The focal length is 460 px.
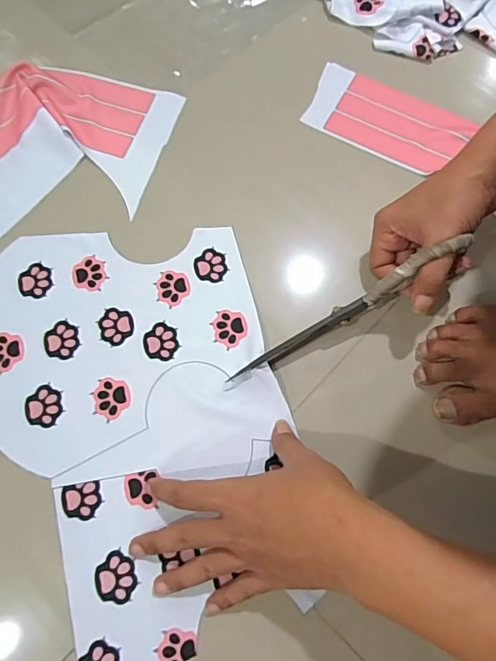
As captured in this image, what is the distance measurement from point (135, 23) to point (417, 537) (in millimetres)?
635

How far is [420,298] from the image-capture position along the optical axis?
387 mm

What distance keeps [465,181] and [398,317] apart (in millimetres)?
140

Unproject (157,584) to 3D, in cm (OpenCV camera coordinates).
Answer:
(-7.0, 19.8, 37.0)

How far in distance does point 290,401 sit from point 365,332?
101 mm

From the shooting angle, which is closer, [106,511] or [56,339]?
[106,511]

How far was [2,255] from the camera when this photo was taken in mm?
464

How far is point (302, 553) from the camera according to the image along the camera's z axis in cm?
29.0

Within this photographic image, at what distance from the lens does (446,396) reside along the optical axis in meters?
0.406

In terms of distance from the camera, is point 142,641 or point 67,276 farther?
point 67,276

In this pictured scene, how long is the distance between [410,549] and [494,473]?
0.194m

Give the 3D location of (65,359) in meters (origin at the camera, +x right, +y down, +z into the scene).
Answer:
(-0.170, 0.026, 0.437)

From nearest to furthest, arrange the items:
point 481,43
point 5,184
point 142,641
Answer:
point 142,641 < point 5,184 < point 481,43

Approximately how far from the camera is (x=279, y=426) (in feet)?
1.337

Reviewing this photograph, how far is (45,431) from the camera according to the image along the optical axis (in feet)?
1.360

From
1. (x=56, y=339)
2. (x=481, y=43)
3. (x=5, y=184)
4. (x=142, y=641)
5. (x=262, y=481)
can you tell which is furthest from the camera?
(x=481, y=43)

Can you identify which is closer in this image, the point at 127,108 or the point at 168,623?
the point at 168,623

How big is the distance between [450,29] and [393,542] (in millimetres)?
598

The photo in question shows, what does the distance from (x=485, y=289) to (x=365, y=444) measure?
0.671 feet

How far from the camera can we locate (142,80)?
21.21 inches

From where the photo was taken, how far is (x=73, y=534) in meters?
0.388

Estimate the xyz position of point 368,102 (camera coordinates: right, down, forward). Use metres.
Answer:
(0.144, -0.271, 0.532)

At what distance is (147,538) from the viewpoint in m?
0.374
